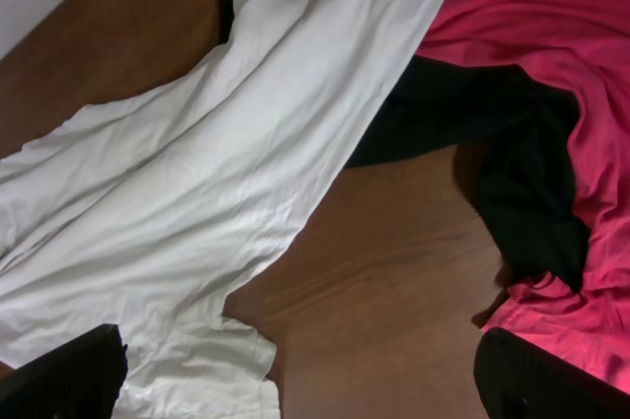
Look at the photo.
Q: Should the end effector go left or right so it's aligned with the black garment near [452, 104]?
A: right
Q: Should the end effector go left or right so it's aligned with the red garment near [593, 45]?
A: right
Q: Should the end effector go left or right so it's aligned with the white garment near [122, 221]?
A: left
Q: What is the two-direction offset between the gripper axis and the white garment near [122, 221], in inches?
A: left by 8.0 inches; down by 4.8 inches
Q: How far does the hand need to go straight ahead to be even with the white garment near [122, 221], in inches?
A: approximately 12.2 inches
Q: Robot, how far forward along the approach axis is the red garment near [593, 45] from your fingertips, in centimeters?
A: approximately 22.9 centimeters
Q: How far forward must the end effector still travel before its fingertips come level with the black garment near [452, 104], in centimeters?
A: approximately 25.7 centimeters
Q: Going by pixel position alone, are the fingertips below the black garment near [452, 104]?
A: yes
